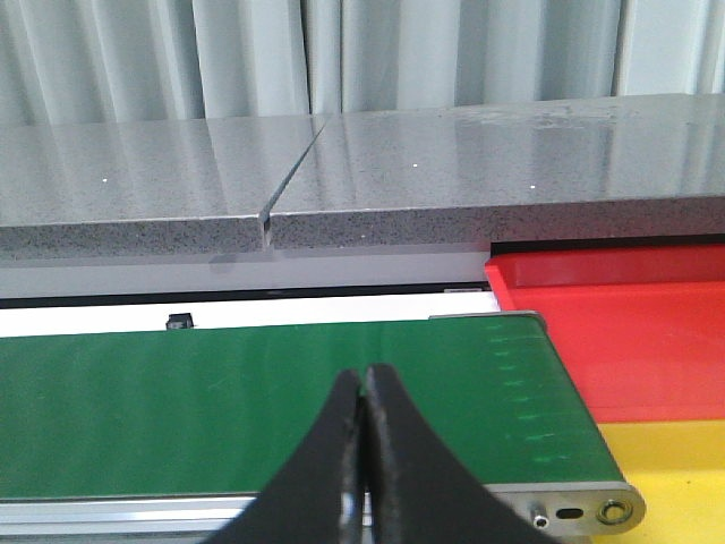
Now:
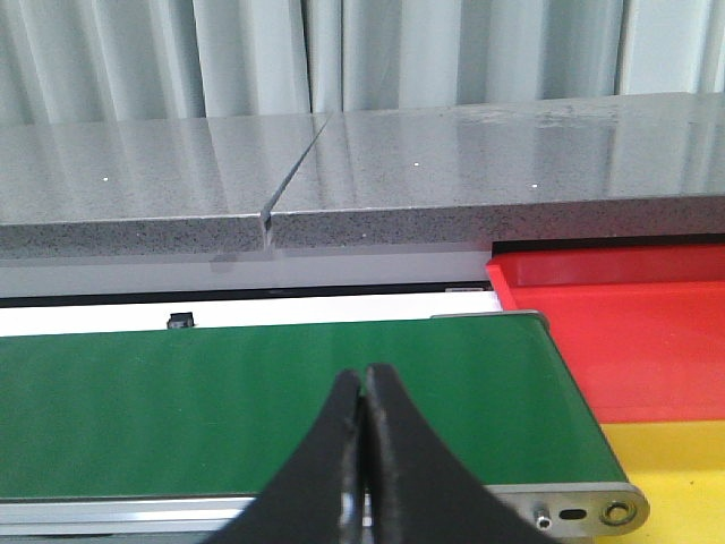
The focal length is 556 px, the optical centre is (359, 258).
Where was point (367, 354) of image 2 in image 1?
[366, 354]
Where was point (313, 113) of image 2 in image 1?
[312, 115]
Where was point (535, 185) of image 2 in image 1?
[533, 186]
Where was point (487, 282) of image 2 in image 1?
[486, 283]
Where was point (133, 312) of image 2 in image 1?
[132, 313]
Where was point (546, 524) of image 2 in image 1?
[543, 523]
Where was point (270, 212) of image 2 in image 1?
[269, 213]
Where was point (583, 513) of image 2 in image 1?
[580, 513]
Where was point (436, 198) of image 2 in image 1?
[435, 199]
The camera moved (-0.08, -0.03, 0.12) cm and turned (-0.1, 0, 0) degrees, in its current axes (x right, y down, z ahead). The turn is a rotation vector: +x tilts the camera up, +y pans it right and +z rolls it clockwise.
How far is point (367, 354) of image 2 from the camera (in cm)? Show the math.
Same point in image 1: (366, 354)
Lens distortion: small
With the camera's turn undone = (366, 354) rotated by (0.1, 0, 0) degrees = (366, 353)
Disparity in x = 366 - 367 = -1 px, too small to triangulate
Estimated depth ≈ 35.3 cm
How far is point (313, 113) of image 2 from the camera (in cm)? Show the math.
Same point in image 1: (312, 115)
Lens distortion: small
With the camera's turn undone = (312, 115) rotated by (0.1, 0, 0) degrees = (312, 114)
Disparity in x = 312 - 313 = -1 px, too small to triangulate
Estimated depth ≈ 108.6 cm
